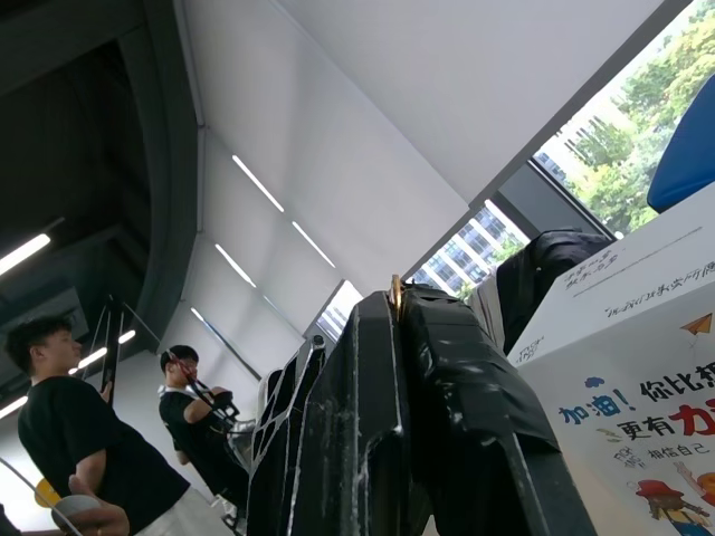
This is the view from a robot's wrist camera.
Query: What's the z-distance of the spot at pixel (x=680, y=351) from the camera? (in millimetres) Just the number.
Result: 190
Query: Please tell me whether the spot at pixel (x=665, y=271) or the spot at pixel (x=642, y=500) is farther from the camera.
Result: spot at pixel (x=642, y=500)
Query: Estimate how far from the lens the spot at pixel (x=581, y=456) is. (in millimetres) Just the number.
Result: 261
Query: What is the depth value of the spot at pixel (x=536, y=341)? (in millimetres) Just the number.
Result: 270
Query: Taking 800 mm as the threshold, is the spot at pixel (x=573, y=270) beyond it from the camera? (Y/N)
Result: N
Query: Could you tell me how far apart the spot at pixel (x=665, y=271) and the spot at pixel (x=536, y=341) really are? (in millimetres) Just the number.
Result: 84
